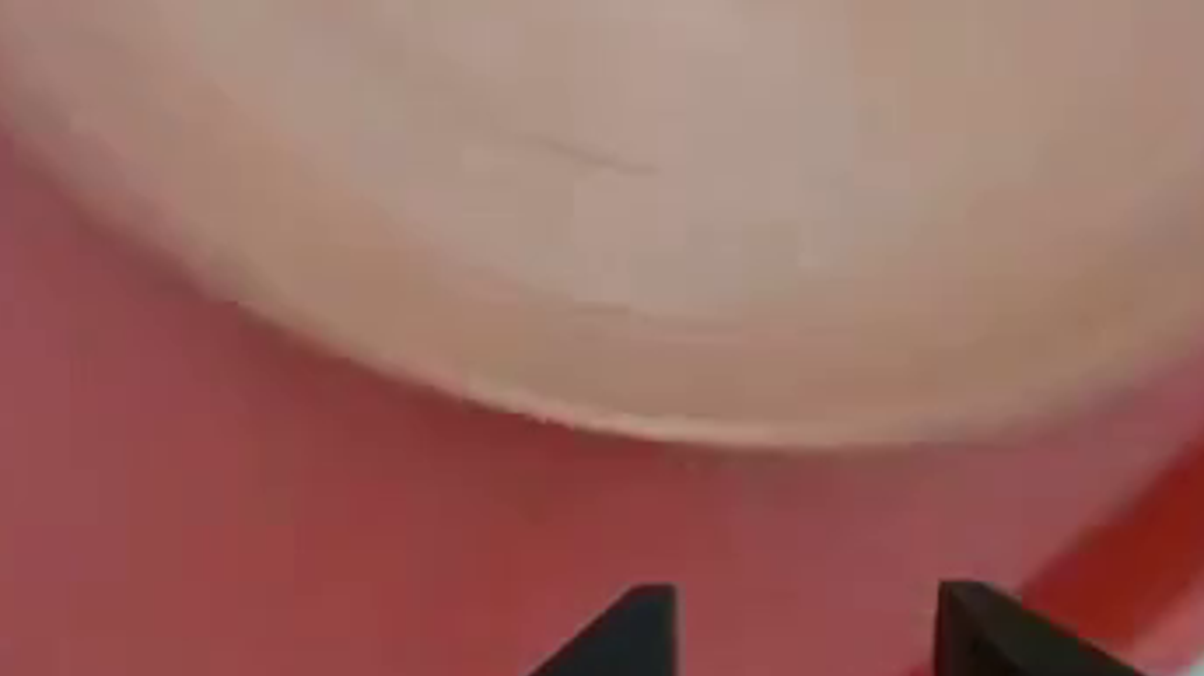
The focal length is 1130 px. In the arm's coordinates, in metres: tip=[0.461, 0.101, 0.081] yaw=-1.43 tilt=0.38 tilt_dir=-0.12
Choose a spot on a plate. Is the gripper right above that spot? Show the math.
Plate: at (687, 113)
Where the gripper would land: (706, 551)
Error right in the image ≈ -0.004 m
Error up in the image ≈ 0.069 m
Image right, in the arm's axes = (cos(yaw), sin(yaw)) = (cos(-1.43), sin(-1.43)) = (0.140, -0.990)
Image up, in the arm's axes = (-sin(yaw), cos(yaw)) = (0.990, 0.140)
Move = error right × image right + error up × image up = -0.004 × (0.140, -0.990) + 0.069 × (0.990, 0.140) = (0.068, 0.014) m
Goal = tip + move = (0.461, 0.101) + (0.068, 0.014) = (0.529, 0.115) m
Distance to move = √(0.068² + 0.014²) = 0.069 m
Lined up (within 0.02 m)? 0.069 ≥ 0.02, so no
